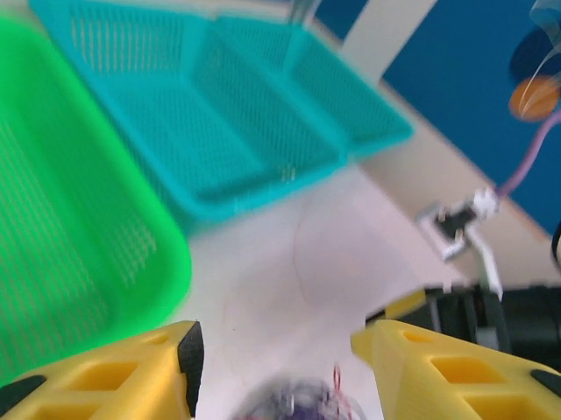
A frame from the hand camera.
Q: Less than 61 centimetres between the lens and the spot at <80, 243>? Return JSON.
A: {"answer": true}
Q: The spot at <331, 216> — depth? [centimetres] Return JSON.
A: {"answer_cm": 54.1}
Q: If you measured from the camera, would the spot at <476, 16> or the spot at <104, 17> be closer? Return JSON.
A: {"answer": "spot at <104, 17>"}
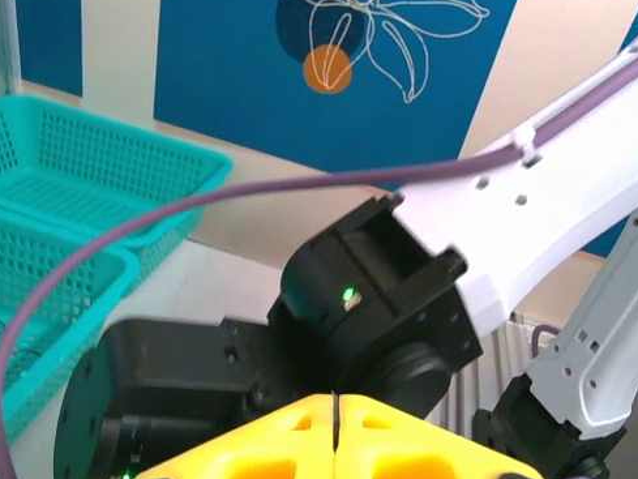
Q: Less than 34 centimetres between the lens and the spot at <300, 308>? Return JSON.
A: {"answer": true}
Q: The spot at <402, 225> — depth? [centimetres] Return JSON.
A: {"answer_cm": 22.3}
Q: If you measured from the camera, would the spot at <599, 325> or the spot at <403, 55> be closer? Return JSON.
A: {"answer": "spot at <599, 325>"}
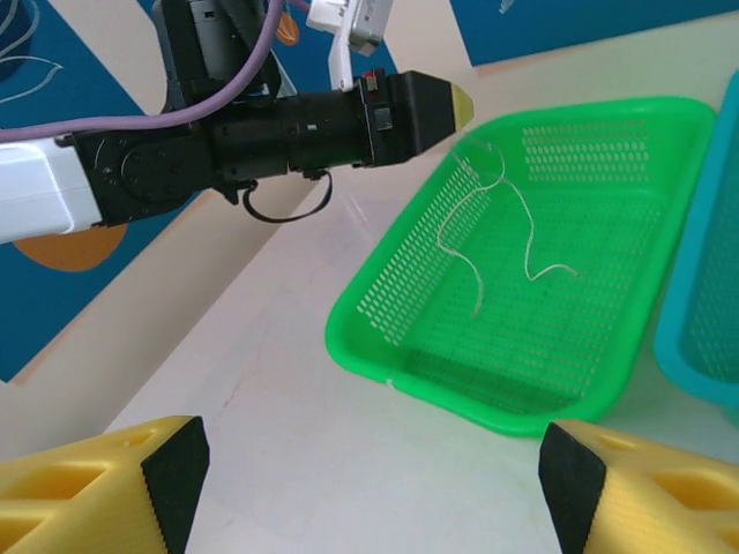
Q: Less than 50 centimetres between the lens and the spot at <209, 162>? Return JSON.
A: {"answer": true}
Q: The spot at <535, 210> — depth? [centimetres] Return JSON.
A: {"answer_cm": 54.5}
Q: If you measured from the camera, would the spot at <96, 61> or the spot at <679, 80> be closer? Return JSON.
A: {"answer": "spot at <679, 80>"}
